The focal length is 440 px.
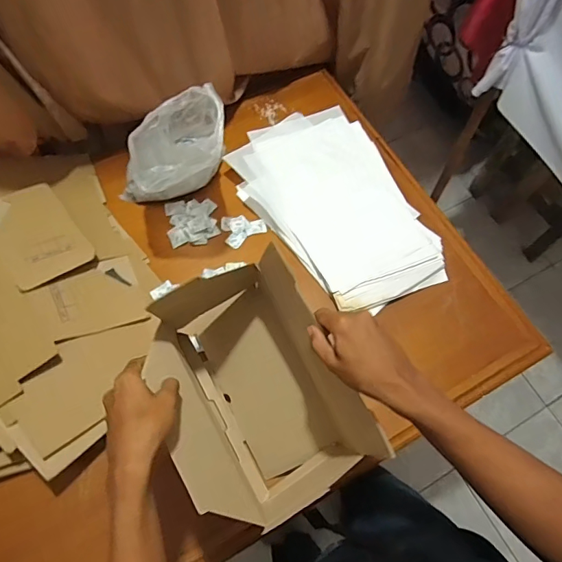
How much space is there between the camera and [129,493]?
36.7 centimetres

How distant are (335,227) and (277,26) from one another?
398mm

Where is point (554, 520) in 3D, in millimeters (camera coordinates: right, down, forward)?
(239, 210, 370)

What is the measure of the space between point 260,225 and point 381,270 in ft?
0.806

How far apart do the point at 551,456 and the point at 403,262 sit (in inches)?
40.40

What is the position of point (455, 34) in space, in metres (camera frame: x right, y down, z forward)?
(0.644, -0.903, 1.654)

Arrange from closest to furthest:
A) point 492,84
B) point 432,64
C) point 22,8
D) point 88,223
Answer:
point 22,8 → point 88,223 → point 492,84 → point 432,64

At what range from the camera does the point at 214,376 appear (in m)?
0.692

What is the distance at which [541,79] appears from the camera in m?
0.934

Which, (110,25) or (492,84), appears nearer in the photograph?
(110,25)

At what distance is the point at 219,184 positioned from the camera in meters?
0.885

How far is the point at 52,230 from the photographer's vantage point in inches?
29.18

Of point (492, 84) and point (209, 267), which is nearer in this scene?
point (209, 267)

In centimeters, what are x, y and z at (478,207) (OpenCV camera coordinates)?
(80.9, -29.6, 180.1)

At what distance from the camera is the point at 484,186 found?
5.704ft

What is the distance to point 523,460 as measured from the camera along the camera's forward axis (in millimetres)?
396

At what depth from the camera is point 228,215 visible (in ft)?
2.819

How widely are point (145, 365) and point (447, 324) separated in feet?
1.765

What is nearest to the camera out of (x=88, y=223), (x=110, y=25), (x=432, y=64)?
(x=110, y=25)

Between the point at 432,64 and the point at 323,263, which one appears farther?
the point at 432,64

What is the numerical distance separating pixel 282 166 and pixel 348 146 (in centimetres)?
15.9

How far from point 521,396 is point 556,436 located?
0.158 metres

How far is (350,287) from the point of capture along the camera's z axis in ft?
2.550
